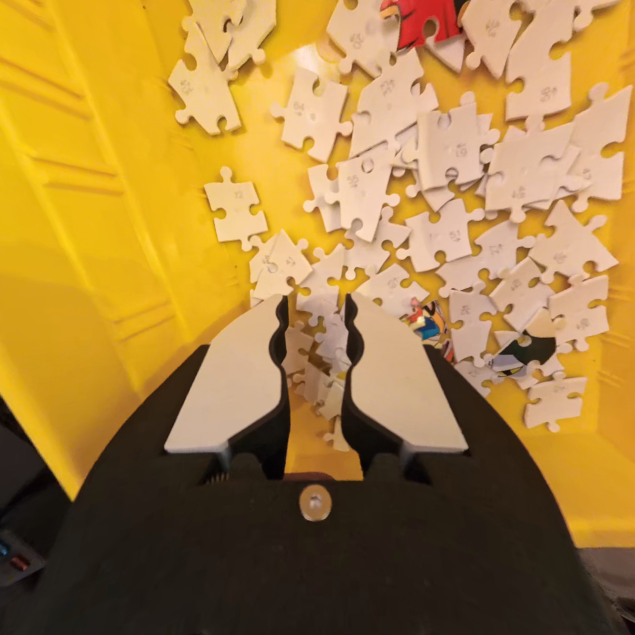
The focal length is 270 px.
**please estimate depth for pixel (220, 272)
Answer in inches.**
About 5.6 in.

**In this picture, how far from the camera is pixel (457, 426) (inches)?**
2.6 in, roughly.

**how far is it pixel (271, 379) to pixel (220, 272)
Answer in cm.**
They're about 8.4 cm apart.

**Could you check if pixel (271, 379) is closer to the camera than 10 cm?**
yes

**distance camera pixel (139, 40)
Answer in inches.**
Around 4.4 in.

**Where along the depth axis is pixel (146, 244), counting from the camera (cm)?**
It's roughly 10.1 cm from the lens.

